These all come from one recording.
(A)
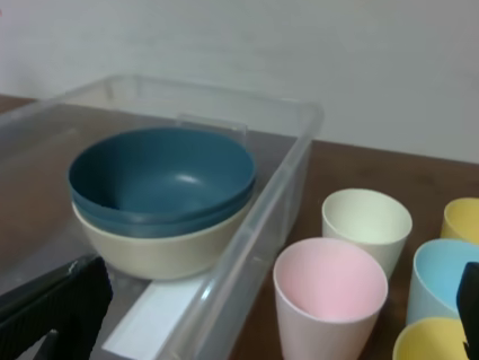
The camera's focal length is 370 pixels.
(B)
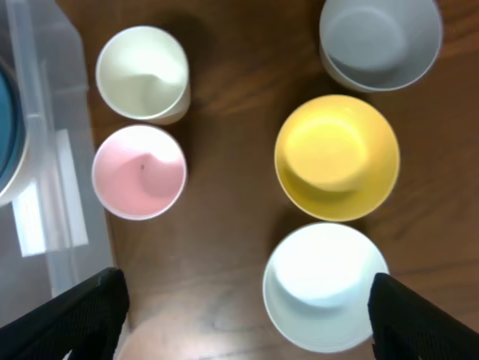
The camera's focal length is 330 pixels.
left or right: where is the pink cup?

Left.

